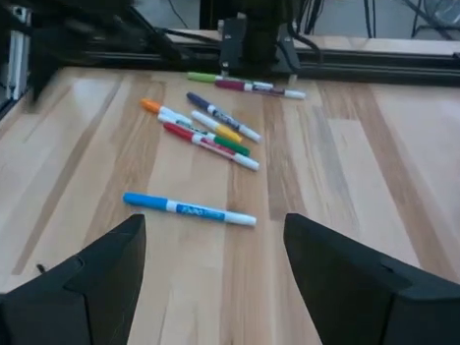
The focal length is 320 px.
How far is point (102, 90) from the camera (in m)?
0.494
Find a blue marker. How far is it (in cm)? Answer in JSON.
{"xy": [189, 207], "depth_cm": 31.9}
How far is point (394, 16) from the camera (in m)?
2.795
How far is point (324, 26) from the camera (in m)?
2.660
